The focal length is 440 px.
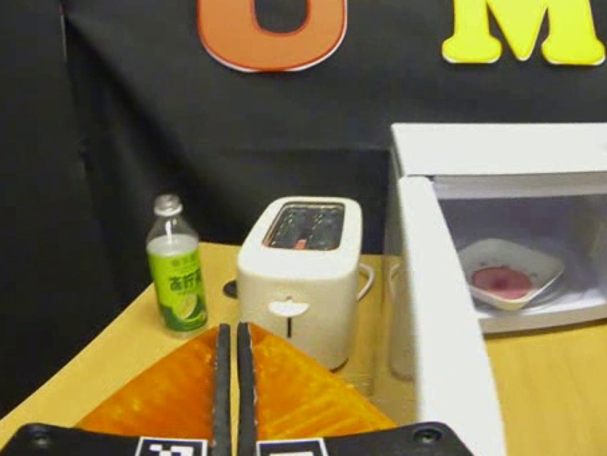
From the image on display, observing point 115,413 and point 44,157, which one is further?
point 44,157

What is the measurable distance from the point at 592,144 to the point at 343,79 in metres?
0.413

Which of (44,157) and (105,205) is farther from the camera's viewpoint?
(105,205)

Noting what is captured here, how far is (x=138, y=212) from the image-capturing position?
0.770 m

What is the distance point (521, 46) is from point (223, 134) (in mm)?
570

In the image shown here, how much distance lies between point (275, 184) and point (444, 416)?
642 millimetres

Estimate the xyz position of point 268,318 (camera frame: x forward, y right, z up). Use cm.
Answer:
(39.9, -3.1, -9.9)

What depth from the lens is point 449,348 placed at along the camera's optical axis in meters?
0.160

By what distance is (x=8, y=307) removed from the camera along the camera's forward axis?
2.107 feet

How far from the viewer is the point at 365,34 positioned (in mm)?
635

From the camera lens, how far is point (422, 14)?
62.0cm

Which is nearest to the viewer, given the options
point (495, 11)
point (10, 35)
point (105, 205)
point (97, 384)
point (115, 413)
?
point (115, 413)

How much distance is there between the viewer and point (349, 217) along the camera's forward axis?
1.598ft

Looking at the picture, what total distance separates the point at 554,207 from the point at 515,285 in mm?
170

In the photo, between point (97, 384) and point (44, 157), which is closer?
point (97, 384)

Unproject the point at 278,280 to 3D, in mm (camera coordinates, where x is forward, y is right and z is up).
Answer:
(382, -22, -55)

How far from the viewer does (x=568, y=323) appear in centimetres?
45.5

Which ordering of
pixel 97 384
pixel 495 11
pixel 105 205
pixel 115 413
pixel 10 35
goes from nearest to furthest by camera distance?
pixel 115 413 → pixel 97 384 → pixel 10 35 → pixel 495 11 → pixel 105 205

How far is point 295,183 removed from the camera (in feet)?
2.419

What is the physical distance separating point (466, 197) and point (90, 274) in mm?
706

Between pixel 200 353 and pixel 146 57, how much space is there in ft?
2.204

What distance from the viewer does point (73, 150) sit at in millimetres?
671

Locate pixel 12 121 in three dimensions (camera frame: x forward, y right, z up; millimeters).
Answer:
(560, -472, 175)
